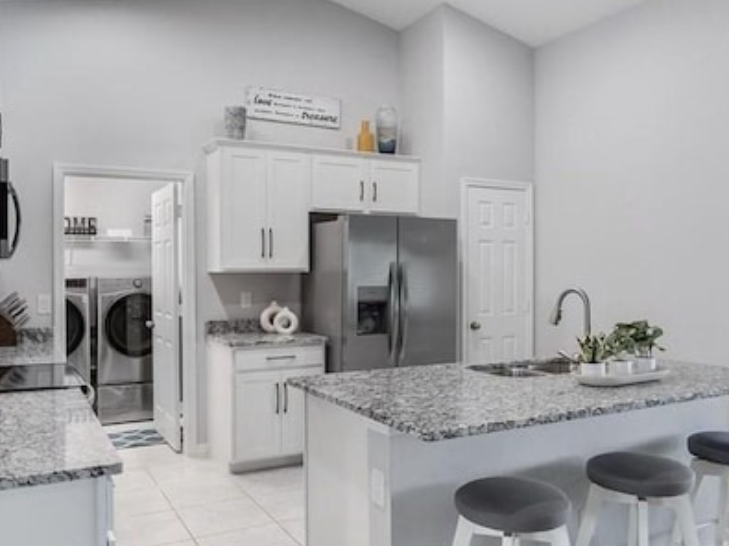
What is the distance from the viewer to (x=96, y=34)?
4.23 m

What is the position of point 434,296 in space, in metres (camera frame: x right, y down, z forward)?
(0.47, 0.16, 4.45)

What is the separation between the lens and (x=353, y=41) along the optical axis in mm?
5069

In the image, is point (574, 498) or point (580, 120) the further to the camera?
point (580, 120)

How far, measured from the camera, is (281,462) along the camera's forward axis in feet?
13.8

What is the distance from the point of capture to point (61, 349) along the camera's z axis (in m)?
3.86

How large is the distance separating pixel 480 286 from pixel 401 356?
3.22ft

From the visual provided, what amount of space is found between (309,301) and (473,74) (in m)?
1.98

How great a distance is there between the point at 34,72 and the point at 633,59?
3.68m

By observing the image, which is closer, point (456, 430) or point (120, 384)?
point (456, 430)

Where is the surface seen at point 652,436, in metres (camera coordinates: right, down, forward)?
(1.12, 0.63, 2.56)

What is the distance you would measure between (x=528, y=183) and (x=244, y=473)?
2.94 metres

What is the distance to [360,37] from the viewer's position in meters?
5.10

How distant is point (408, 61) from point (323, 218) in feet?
4.78

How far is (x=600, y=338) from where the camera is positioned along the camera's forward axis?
95.9 inches

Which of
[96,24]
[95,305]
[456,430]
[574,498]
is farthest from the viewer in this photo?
[95,305]

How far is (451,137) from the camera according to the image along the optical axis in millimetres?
4766

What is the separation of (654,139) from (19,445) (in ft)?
12.6

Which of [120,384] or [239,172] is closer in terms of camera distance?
[239,172]

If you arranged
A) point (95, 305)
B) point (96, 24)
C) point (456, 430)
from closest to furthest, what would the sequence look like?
1. point (456, 430)
2. point (96, 24)
3. point (95, 305)

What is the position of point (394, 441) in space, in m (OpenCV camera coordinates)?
(0.09, 0.50, 1.97)

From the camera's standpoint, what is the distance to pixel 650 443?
8.38 feet

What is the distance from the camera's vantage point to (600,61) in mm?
4546
